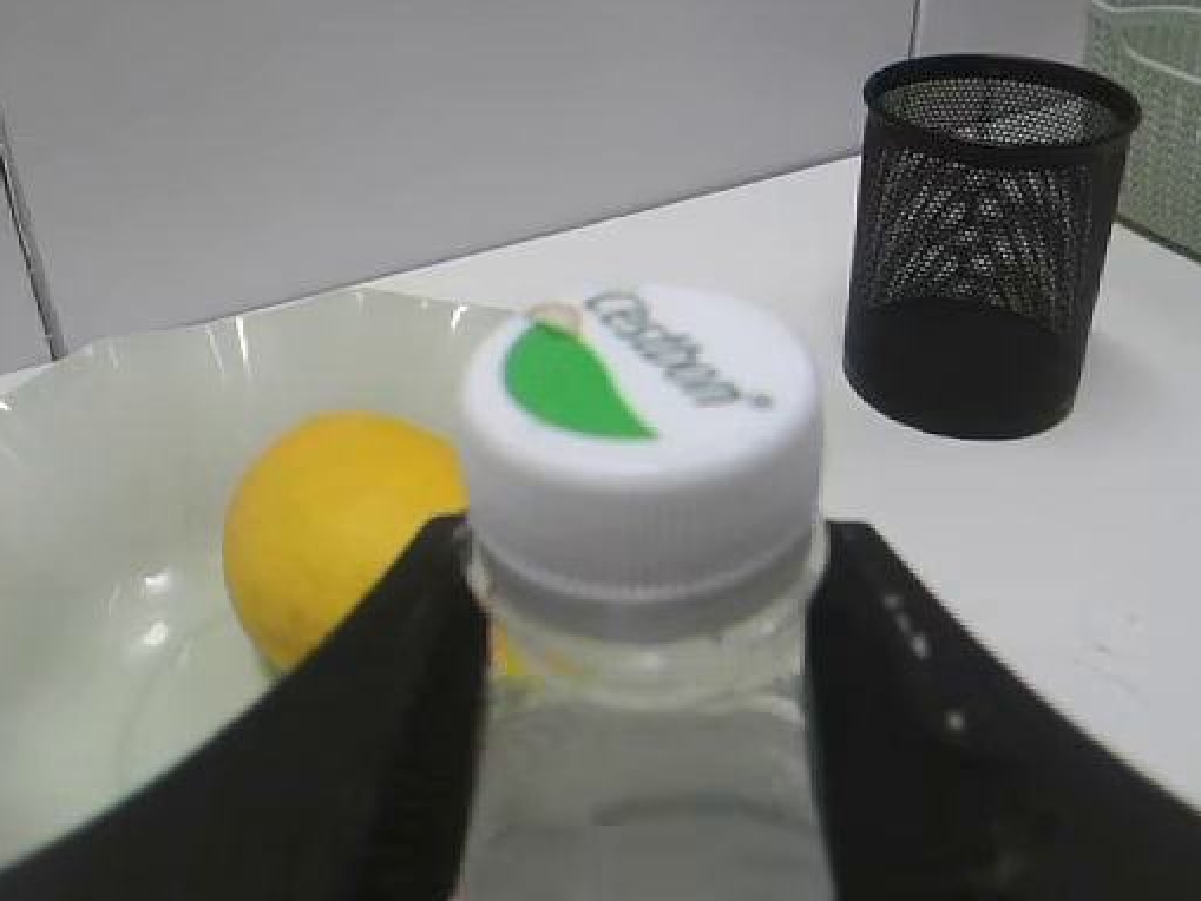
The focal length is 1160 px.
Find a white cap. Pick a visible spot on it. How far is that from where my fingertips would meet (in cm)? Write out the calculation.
Where the fingertips would meet: pixel (642, 598), depth ≈ 12.0 cm
White cap: pixel (638, 442), depth ≈ 8.8 cm
Forward = object depth − fingertip depth = 8.8 − 12.0 = -3.2 cm
Right of the fingertips ≈ -0.1 cm
Down from the fingertips ≈ -2.0 cm
Straight-line distance = √(forward² + right² + down²) = √((-3.2)² + (-0.1)² + (-2.0)²) = 3.8 cm
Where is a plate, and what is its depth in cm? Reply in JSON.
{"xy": [57, 647], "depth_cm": 28.2}
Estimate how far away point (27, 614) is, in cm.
27.9
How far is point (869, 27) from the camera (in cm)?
53.9
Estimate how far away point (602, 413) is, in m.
0.09
